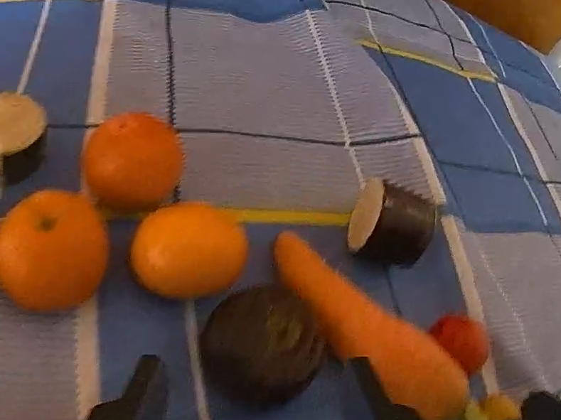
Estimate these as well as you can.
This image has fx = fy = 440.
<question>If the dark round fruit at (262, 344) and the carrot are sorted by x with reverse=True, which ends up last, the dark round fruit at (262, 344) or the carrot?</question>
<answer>The dark round fruit</answer>
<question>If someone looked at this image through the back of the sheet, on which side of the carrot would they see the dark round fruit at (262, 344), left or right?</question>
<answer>Right</answer>
